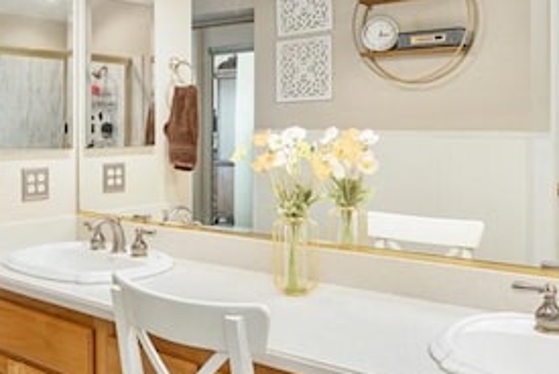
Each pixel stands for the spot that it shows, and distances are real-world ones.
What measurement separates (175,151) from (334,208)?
75 cm

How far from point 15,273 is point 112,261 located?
37cm

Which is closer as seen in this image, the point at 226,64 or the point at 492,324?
the point at 492,324

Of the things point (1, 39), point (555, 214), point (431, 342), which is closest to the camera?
point (431, 342)

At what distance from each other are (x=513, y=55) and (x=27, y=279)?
1.52 meters

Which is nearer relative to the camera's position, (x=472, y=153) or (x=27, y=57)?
(x=472, y=153)

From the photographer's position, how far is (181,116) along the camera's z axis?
2374mm

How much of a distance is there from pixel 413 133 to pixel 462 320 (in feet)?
1.81

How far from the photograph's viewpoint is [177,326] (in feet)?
4.27

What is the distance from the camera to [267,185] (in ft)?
6.87

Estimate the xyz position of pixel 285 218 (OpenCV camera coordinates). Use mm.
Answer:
(7, 87, 1843)

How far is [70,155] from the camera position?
2509 millimetres

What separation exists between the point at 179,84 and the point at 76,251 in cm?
75

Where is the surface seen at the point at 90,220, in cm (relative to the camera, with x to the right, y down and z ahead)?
(-78, 14, 250)

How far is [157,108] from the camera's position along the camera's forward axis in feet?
8.12

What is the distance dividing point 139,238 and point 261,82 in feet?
2.32

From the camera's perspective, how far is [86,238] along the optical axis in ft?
8.23

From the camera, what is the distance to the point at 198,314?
4.17ft

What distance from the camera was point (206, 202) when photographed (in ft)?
7.38

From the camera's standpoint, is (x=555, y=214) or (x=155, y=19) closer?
(x=555, y=214)

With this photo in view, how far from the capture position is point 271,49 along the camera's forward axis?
6.86 ft

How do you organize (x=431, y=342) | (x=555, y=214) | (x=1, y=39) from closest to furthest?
(x=431, y=342) → (x=555, y=214) → (x=1, y=39)

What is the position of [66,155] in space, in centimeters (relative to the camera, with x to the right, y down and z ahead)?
(-89, -13, 249)
